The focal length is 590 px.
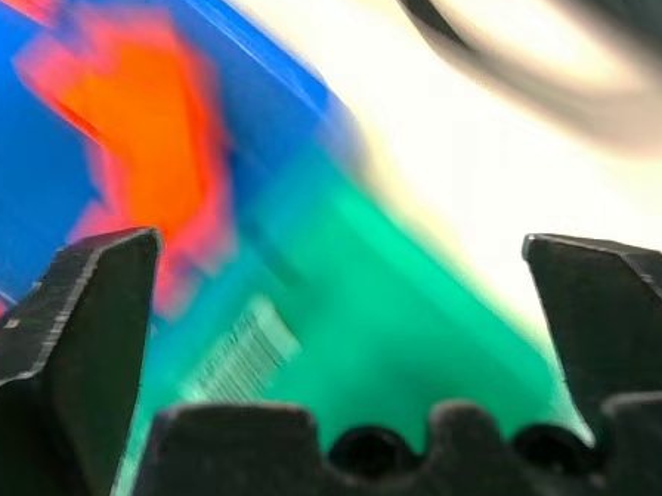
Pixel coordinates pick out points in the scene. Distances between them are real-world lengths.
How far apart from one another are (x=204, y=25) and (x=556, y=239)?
140 millimetres

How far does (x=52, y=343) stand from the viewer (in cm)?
6.0

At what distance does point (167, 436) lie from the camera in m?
0.050

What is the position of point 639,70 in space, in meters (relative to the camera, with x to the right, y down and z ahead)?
(0.151, -0.088, 0.290)

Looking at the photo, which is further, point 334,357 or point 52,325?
point 334,357

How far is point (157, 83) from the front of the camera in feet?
0.623

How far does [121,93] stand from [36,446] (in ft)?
0.498

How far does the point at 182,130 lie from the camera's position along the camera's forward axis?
188mm

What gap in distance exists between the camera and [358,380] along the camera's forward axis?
0.191 m

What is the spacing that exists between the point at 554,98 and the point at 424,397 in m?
0.164

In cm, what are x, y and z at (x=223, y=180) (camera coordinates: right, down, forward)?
(-3.5, -2.2, 18.9)

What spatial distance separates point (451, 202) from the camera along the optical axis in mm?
244

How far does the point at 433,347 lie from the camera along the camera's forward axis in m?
0.173

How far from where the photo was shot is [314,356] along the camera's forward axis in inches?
7.37

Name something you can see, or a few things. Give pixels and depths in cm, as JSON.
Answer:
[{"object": "bricks", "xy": [154, 120], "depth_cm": 18.8}]

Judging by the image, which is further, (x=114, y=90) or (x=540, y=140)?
(x=540, y=140)

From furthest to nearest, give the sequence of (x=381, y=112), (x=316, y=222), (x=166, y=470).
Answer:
(x=381, y=112) → (x=316, y=222) → (x=166, y=470)
